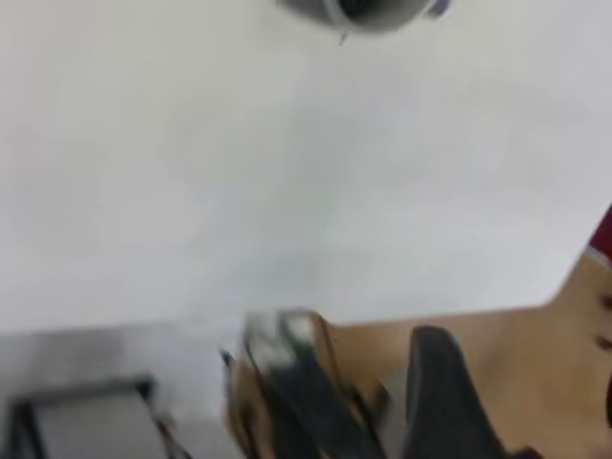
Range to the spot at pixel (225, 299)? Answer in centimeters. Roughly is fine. 52cm
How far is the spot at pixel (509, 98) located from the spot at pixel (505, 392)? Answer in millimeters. 2410mm
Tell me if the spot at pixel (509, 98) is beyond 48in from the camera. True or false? false
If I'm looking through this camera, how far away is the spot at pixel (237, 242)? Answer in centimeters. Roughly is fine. 49cm
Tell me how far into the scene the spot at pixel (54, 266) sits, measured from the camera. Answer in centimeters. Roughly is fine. 42cm
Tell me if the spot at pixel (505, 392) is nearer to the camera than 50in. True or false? false
